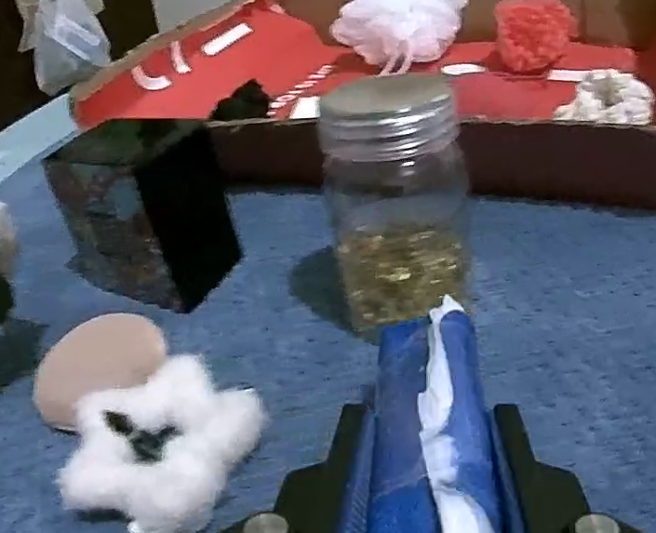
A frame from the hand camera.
[request] Out of the red pouf at (534, 33) and the tan round puff at (101, 367), which is closer in?
1: the red pouf
2: the tan round puff
[reply] 2
[request] If you stretched a string from the white bath pouf at (399, 19) straight to the red pouf at (534, 33), how long would it be?
1: 5.3 centimetres
2: 9.6 centimetres
[reply] 2
[request] Straight-line distance, the blue tissue pack at (415, 470) to the cream scrunchie at (613, 98)?
1: 20.9 centimetres
2: 8.0 centimetres
3: 12.9 centimetres
[reply] 1
[request] Tell me how far into the scene the point at (564, 526) sits, measured from the camera.
1: 12.1 centimetres
2: 19.9 centimetres
3: 7.3 centimetres
4: 4.4 centimetres
[reply] 3
[request] how much behind the blue tissue pack at (415, 470) is the point at (649, 352)
1: 5.3 centimetres
2: 3.2 centimetres
[reply] 1
[request] Estimate depth: the cream scrunchie at (613, 98).
1: 35.3 centimetres
2: 23.0 centimetres
[reply] 2
[request] How far does the camera sit from the white bath pouf at (399, 19)?
1: 54.2 centimetres
2: 37.7 centimetres
[reply] 2
